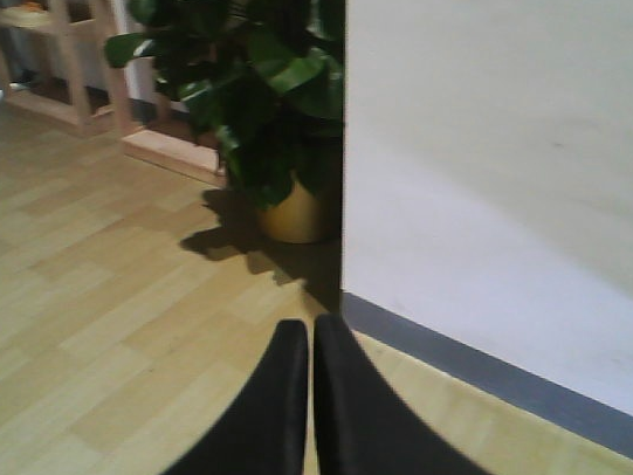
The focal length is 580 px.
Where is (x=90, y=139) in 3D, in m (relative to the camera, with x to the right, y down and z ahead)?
(-1.018, -0.441, 2.603)

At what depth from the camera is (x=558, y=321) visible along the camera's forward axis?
3.798 feet

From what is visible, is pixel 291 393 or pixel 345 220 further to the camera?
pixel 345 220

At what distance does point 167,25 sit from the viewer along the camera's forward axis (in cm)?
152.9

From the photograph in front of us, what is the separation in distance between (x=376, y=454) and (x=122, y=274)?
1.761m

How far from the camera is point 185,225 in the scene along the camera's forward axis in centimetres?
196.0

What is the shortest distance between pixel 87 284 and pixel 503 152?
1218 millimetres

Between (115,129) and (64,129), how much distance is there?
222 mm

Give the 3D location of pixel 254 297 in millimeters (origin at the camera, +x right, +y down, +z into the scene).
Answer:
(-173, 169, 1630)

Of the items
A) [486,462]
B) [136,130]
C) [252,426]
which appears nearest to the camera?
[252,426]

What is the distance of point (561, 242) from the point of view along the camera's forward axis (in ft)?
3.535

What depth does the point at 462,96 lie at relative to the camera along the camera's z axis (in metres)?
1.058

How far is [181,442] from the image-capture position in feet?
4.033

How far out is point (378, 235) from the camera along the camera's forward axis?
4.373ft

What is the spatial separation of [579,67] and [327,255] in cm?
100.1

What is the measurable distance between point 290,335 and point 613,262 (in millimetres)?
1066

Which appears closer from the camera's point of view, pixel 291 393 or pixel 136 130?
pixel 291 393

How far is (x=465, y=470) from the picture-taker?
69 millimetres

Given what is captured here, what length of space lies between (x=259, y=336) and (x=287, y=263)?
0.319m

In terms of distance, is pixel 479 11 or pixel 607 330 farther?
pixel 607 330

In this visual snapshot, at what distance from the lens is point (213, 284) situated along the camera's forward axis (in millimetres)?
1681

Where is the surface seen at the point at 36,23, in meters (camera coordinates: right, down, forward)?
(-1.199, -0.917, 2.459)

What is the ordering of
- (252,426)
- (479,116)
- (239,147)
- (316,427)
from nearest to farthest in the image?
(252,426) < (316,427) < (479,116) < (239,147)
